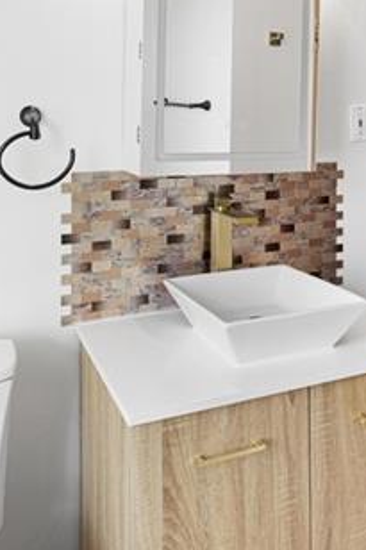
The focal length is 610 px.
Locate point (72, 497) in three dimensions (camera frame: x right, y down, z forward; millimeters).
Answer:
(-274, 524, 1708)

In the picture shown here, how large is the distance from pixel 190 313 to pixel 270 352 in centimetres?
22

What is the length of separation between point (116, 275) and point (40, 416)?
0.38 m

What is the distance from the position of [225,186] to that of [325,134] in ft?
1.21

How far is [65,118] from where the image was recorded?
146 cm

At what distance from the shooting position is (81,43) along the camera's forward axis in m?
1.43

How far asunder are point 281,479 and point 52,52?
3.49ft

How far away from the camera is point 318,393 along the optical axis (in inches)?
53.0

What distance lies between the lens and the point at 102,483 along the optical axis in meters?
1.47

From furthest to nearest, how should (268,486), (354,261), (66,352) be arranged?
(354,261) → (66,352) → (268,486)

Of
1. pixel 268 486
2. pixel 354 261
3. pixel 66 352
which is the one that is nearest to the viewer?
pixel 268 486

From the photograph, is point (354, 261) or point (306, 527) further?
point (354, 261)

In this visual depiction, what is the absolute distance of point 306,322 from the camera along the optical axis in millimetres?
1340

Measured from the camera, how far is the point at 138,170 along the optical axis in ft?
4.78

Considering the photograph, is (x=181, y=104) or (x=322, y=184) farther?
(x=322, y=184)

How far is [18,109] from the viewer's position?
142 centimetres

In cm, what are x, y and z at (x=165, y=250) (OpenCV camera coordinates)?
(-5, -7, 164)

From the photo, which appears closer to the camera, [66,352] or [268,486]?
[268,486]

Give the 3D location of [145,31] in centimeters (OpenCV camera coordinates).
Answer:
(-9, -58, 137)

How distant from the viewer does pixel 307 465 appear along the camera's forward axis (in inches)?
54.0

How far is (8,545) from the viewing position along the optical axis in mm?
1670

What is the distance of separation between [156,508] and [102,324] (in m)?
0.49

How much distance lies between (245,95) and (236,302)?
546 millimetres
